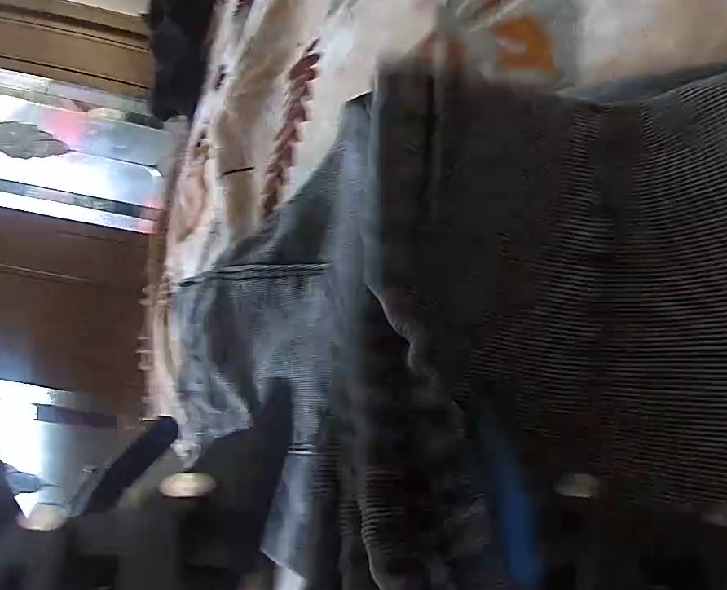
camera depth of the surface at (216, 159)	0.463 m
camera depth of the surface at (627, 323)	0.125 m
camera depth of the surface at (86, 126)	1.109 m
